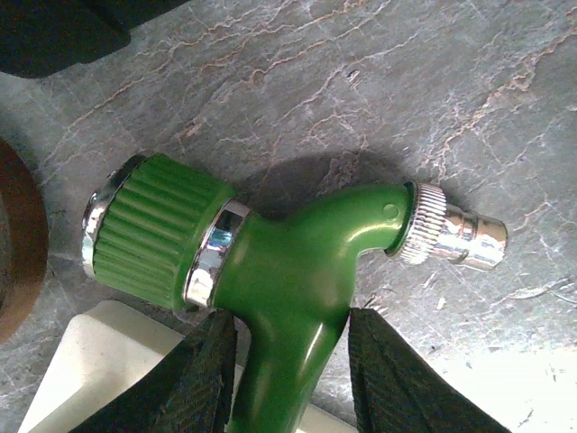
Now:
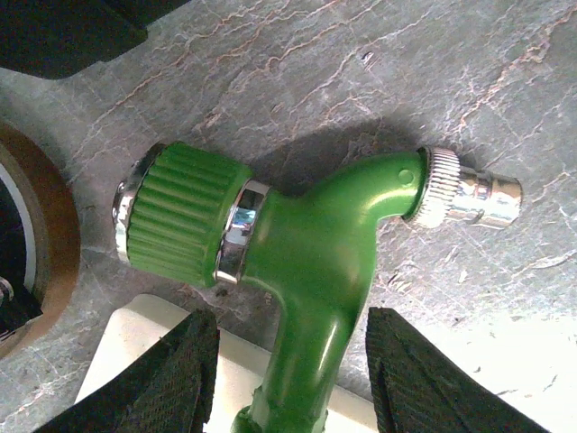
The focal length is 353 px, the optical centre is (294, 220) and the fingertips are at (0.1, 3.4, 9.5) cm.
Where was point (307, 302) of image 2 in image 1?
[281, 328]
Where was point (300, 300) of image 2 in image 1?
[274, 325]
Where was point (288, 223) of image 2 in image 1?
[266, 249]
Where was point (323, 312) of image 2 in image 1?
[298, 337]
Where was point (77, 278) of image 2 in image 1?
[41, 285]
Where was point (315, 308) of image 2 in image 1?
[291, 333]
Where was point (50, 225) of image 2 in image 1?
[14, 229]
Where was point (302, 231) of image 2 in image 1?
[280, 258]
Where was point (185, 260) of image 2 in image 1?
[153, 280]
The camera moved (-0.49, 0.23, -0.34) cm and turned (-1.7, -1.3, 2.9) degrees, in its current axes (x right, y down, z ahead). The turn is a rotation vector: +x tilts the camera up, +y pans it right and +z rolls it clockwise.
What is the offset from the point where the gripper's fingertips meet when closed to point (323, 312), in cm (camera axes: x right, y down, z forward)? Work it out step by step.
Same point in image 1: (298, 337)
Lens distortion: small
With the camera's turn undone = (298, 337) rotated by (1.7, 1.3, -2.9) degrees = (312, 325)
Shift in y = 325 - 312 = 13 px
Pixels from centre = 325 - 220 = 105 px
Depth = (focal length * move down - pixels from centre * move ahead) / shift = (353 * 0.23 - 105 * (-0.34)) / 13 = (81.19 - (-35.7)) / 13 = 116.89 / 13 = 9.0 cm
Right of the camera = (x - centre x) * depth / focal length = (323 - 294) * 9.0 / 353 = 0.7 cm
Down from the camera = (y - centre y) * depth / focal length = (312 - 220) * 9.0 / 353 = 2.3 cm
Offset = (right, down, depth) - fingertips = (0.7, 2.3, 9.0) - (0.1, 3.4, 9.5) = (0.6, -1.1, -0.5) cm
Between the fingers? maybe
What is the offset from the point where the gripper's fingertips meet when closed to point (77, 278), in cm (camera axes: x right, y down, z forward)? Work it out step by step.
Same point in image 1: (41, 285)
Lens distortion: small
With the camera's turn undone = (41, 285) rotated by (1.7, 1.3, -2.9) degrees = (58, 286)
Shift in x = 58 - 77 = -19 px
Pixels from centre = 58 - 294 = -236 px
Depth = (focal length * move right - pixels from centre * move ahead) / shift = (353 * (-0.49) - (-236) * (-0.34)) / (-19) = (-172.97 - 80.24) / (-19) = -253.21 / (-19) = 13.3 cm
Right of the camera = (x - centre x) * depth / focal length = (77 - 294) * 13.3 / 353 = -8.2 cm
Down from the camera = (y - centre y) * depth / focal length = (278 - 220) * 13.3 / 353 = 2.2 cm
Offset = (right, down, depth) - fingertips = (-8.2, 2.2, 13.3) - (0.1, 3.4, 9.5) = (-8.3, -1.2, 3.8) cm
Between the fingers? no
